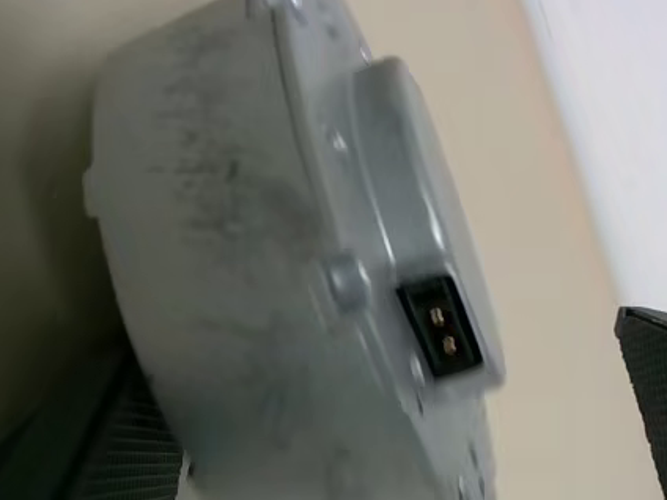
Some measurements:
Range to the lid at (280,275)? ~63 mm
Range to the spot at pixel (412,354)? ~74 mm
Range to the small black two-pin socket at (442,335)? ~76 mm
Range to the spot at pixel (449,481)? ~77 mm
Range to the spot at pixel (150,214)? ~73 mm
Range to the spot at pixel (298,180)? ~70 mm
